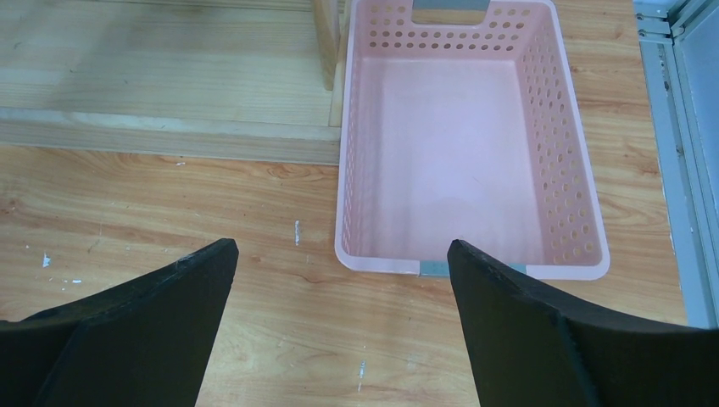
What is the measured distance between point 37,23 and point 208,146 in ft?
1.076

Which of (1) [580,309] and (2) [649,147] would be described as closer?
(1) [580,309]

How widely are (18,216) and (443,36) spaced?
503mm

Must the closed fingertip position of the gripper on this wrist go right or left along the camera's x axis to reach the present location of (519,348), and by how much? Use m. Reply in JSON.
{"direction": "right", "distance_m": 0.045}

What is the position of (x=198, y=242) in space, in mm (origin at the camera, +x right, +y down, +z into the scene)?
(-159, 41, 367)

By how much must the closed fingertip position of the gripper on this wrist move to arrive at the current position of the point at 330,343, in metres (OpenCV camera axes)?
(-0.018, 0.110, 0.181)

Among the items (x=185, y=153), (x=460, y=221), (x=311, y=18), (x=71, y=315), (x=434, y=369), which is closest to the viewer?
(x=71, y=315)

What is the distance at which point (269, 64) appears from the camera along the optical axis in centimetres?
44.6

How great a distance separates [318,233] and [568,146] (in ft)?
0.814

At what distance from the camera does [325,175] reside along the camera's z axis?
1.290 ft

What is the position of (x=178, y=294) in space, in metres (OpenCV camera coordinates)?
(-0.050, 0.026, 0.103)

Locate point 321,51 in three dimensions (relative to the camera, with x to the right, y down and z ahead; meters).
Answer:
(-0.035, -0.151, 0.366)

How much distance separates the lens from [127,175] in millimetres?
396

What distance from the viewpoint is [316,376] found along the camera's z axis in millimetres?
321

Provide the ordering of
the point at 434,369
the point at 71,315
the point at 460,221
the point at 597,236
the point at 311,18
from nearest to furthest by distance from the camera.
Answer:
the point at 71,315 < the point at 597,236 < the point at 434,369 < the point at 460,221 < the point at 311,18

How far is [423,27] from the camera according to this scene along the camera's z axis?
0.409 meters

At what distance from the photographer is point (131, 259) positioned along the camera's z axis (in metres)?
0.361

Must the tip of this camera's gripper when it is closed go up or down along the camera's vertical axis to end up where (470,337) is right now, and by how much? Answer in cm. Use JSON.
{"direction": "down", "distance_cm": 2.6}

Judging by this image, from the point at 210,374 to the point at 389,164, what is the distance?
0.265 meters

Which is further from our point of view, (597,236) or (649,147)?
(649,147)

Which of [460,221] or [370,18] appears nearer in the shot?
[460,221]

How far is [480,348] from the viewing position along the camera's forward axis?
0.113 m

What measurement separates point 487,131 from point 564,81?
0.091 m

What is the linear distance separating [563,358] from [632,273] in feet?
1.210

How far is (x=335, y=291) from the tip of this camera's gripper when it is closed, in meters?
0.210

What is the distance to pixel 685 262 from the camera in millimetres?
372

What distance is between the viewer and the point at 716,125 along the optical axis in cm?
43.6
